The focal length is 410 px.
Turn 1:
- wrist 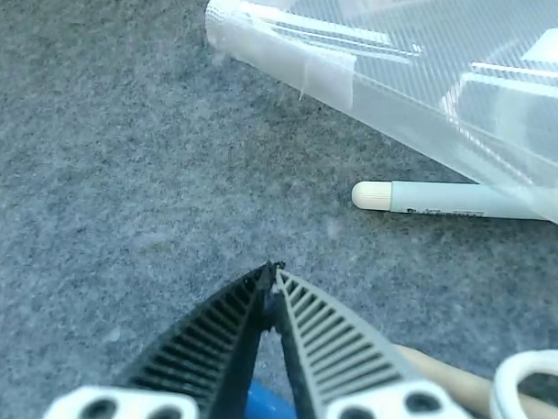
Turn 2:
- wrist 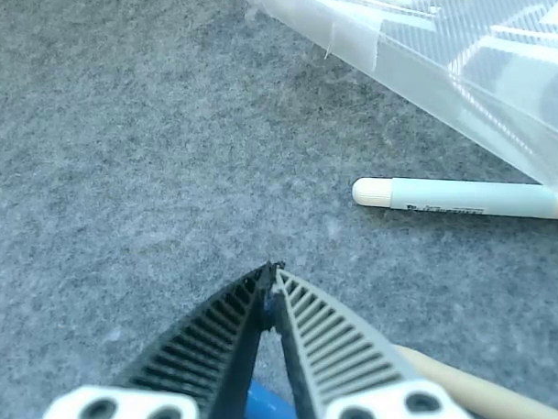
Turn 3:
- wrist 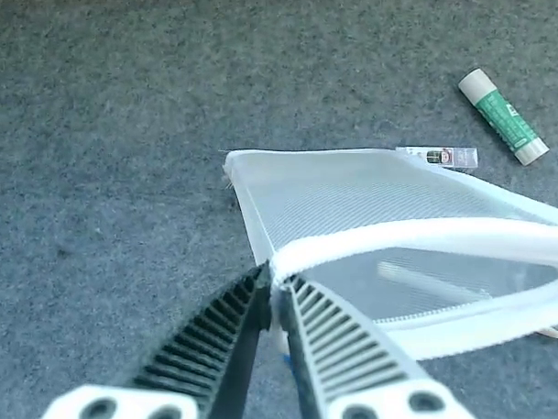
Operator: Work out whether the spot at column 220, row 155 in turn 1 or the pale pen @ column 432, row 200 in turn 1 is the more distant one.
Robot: the spot at column 220, row 155 in turn 1
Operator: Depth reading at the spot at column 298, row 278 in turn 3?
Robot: 13 cm
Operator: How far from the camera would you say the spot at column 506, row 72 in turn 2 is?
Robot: 20 cm
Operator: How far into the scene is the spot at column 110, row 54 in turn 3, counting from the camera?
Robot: 42 cm
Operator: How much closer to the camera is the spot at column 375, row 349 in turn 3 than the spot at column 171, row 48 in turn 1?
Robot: 16 cm
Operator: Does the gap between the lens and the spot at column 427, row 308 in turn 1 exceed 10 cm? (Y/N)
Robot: Y
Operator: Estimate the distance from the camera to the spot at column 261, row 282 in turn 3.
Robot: 13 cm
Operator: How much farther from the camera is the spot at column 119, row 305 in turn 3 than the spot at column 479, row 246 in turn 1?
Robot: 17 cm
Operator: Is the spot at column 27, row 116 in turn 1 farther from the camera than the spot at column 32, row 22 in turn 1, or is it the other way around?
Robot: the spot at column 32, row 22 in turn 1
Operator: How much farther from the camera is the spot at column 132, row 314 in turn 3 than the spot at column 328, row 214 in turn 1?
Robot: 15 cm
